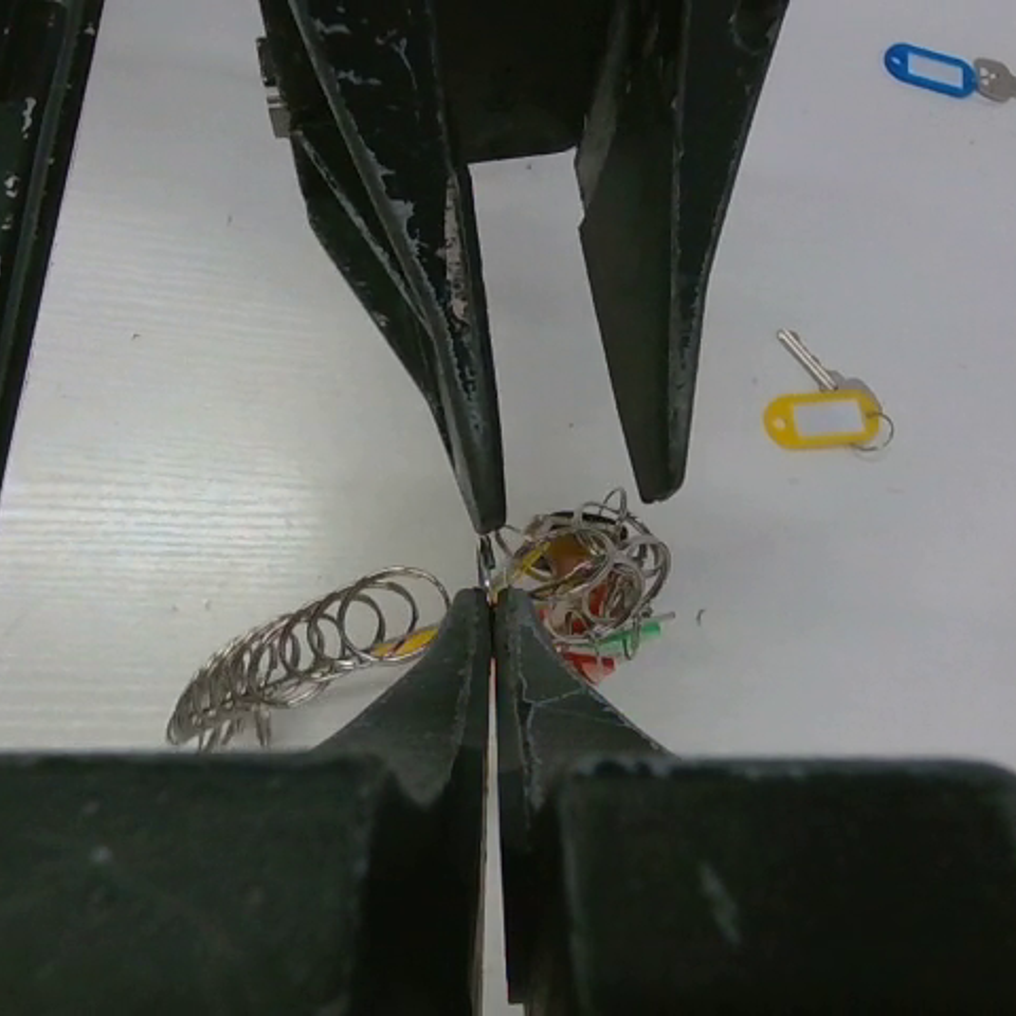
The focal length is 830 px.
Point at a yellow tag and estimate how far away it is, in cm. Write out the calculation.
Location: (841, 418)
Edge pixels: (820, 392), (826, 447)
Size in pixels = √((826 - 820)² + (447 - 392)²) = 55 px
Actual size ≈ 2.3 cm
Distance from the camera = focal length · actual size / size in pixels = 830 · 2.3 / 55 = 34.7 cm
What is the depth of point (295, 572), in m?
0.275
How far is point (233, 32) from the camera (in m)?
0.334
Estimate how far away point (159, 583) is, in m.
0.266
